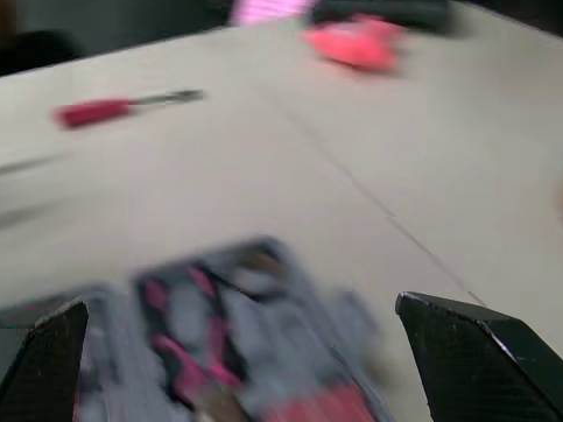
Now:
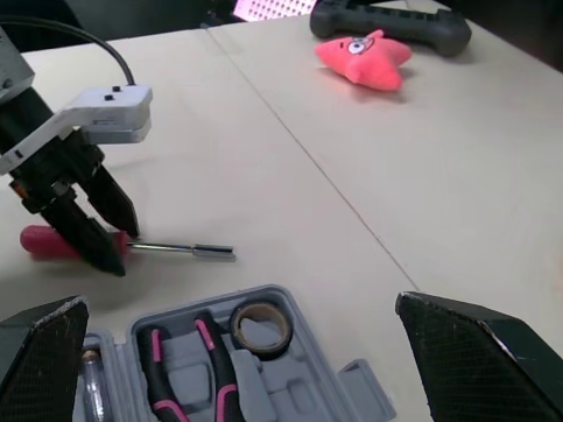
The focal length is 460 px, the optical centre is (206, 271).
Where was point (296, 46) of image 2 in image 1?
[293, 38]
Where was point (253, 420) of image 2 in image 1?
[249, 353]
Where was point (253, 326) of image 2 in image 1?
[250, 276]
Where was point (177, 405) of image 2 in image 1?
[177, 343]
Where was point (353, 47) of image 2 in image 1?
[346, 32]
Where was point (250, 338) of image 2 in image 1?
[246, 282]
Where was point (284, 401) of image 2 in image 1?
[280, 337]
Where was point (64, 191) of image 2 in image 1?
moved
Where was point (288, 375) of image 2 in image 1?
[283, 315]
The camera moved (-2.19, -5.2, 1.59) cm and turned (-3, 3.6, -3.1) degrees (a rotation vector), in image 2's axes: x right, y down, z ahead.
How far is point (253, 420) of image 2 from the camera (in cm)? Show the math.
In image 1: (249, 353)
Lens distortion: small
With the camera's turn undone = (249, 353) rotated by (3, -3.6, 3.1) degrees = (216, 330)
Shift in y = 330 - 420 = -90 px
Pixels from centre = 330 - 271 = 59 px
Depth = (focal length * move down - pixels from centre * move ahead) / shift = (460 * (-5.2) - 59 * 1.59) / (-90) = (-2392 - 93.81) / (-90) = -2485.81 / (-90) = 27.6 cm
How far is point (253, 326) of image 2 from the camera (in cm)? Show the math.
In image 1: (250, 276)
Lens distortion: small
With the camera's turn undone = (250, 276) rotated by (3, -3.6, 3.1) degrees = (221, 254)
Shift in y = 254 - 326 = -72 px
Pixels from centre = 254 - 271 = -17 px
Depth = (focal length * move down - pixels from centre * move ahead) / shift = (460 * (-5.2) - (-17) * 1.59) / (-72) = (-2392 - (-27.03)) / (-72) = -2364.97 / (-72) = 32.8 cm
